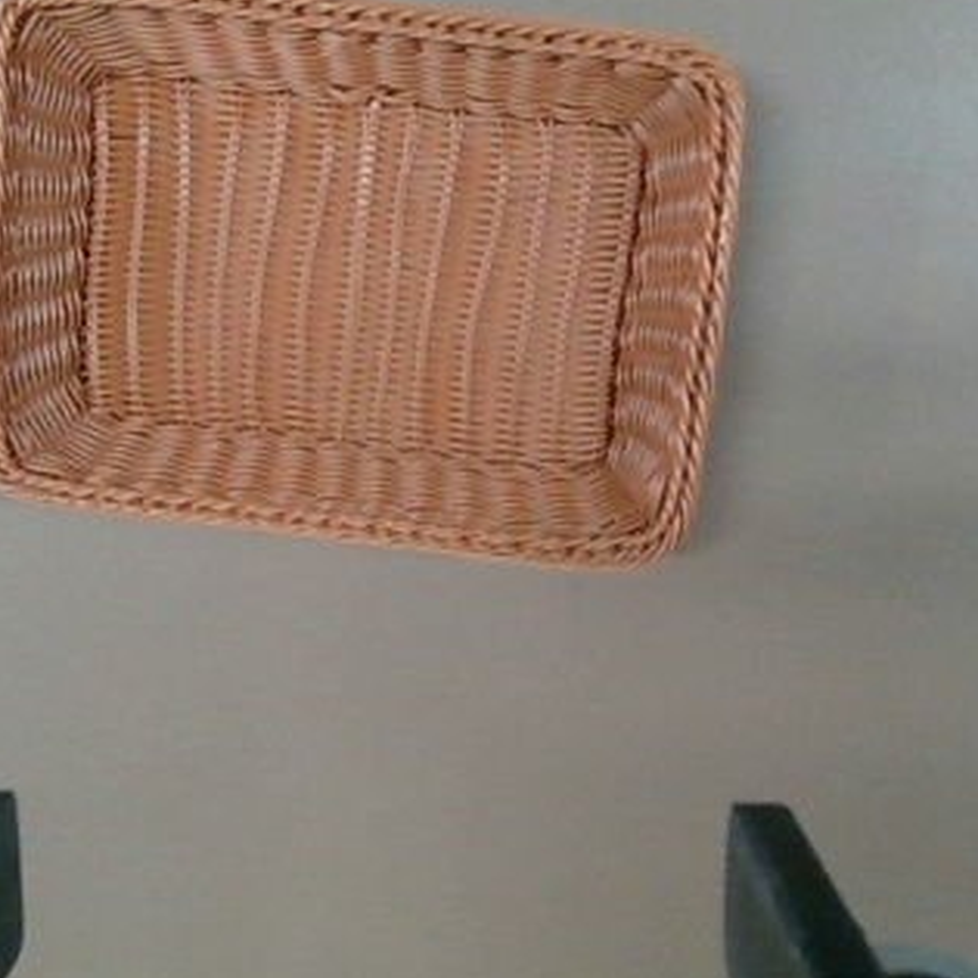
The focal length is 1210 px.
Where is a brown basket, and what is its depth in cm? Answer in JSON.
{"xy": [349, 268], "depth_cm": 60.5}
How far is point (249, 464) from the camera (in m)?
0.600
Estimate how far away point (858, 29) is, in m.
0.591
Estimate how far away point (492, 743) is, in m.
0.649
